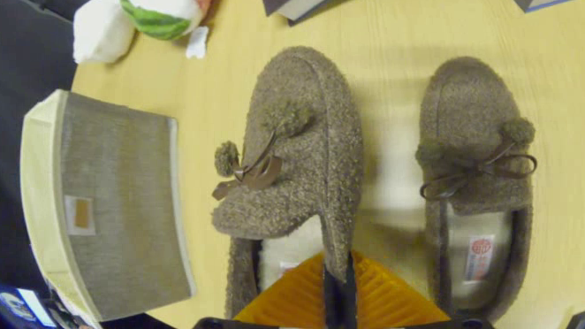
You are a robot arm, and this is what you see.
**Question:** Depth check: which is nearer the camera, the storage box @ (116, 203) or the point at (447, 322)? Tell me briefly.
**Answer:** Should be the point at (447, 322).

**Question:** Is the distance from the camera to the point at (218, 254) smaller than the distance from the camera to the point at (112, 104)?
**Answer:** no

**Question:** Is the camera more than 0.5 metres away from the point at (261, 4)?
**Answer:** no

